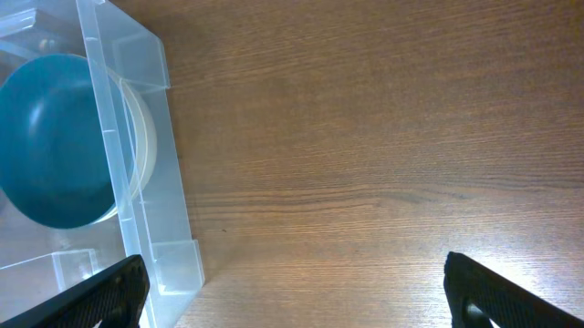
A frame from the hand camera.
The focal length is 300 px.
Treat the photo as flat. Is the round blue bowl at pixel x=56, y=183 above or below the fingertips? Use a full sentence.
In the photo, the round blue bowl at pixel x=56, y=183 is above the fingertips.
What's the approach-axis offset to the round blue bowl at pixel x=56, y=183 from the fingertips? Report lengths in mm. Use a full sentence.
The remaining forward travel before the fingers are even with the round blue bowl is 272 millimetres.
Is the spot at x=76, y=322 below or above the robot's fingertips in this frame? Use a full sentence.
In the frame, the spot at x=76, y=322 is below the robot's fingertips.
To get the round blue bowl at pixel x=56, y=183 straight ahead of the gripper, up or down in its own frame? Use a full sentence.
For pointing at the round blue bowl at pixel x=56, y=183, the required vertical shift in the gripper's frame is down.
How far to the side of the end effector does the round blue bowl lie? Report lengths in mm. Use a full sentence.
The sideways correction needed to align the end effector with the round blue bowl is 315 millimetres to the left.
